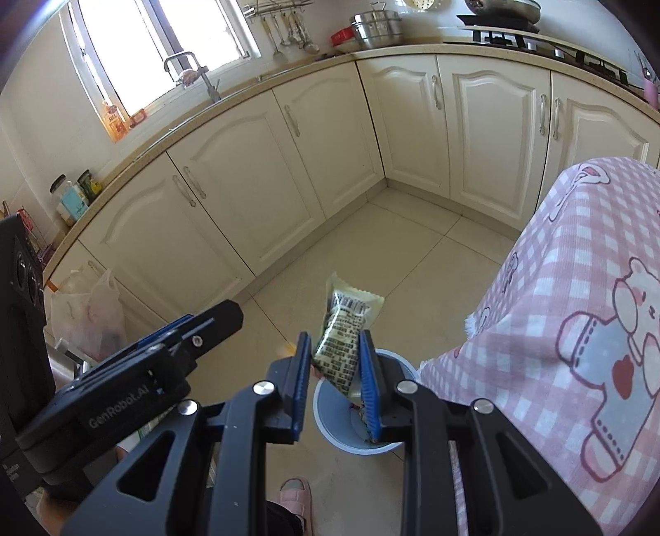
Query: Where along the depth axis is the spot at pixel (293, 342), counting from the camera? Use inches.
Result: 37 in
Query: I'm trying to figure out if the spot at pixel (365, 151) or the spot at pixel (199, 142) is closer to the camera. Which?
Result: the spot at pixel (199, 142)
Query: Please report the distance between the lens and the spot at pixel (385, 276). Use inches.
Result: 40 in
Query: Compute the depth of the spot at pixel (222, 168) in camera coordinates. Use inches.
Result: 30 in
